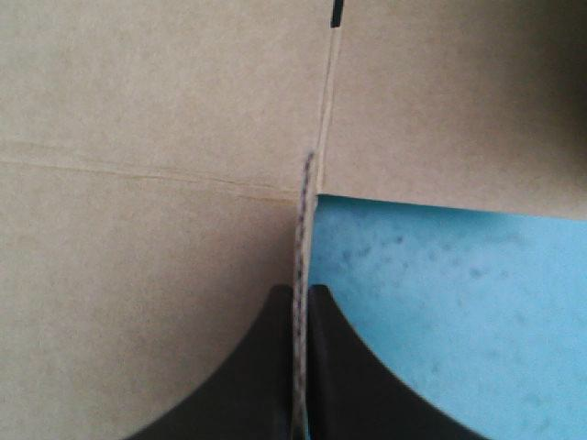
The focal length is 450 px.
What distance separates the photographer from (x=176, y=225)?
17.9cm

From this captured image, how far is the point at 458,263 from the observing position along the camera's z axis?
188 millimetres

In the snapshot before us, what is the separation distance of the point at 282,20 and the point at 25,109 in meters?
0.111

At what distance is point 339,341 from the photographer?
89 millimetres

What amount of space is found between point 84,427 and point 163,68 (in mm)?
142

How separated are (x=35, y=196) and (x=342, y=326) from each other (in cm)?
14.4

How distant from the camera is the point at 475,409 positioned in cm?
18.3

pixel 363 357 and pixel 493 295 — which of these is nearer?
pixel 363 357

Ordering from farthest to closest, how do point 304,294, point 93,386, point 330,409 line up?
point 93,386 → point 304,294 → point 330,409

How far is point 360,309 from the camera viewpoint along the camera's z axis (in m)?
0.186

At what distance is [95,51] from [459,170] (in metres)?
0.156

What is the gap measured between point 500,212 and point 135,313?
0.149 metres

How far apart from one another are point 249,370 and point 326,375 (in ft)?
0.044

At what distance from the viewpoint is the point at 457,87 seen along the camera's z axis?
18.7 cm

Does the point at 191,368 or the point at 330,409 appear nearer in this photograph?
the point at 330,409

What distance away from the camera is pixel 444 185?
7.21 inches

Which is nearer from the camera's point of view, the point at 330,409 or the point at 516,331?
the point at 330,409

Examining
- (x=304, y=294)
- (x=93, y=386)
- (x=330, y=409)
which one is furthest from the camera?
(x=93, y=386)

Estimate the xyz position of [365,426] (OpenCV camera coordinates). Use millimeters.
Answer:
(10, 31, 62)

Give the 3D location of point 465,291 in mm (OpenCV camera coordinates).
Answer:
(71, 38, 187)

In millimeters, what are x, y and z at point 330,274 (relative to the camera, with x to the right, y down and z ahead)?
(16, 31, 185)

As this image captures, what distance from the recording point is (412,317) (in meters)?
0.186

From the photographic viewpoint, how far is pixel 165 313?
174 millimetres
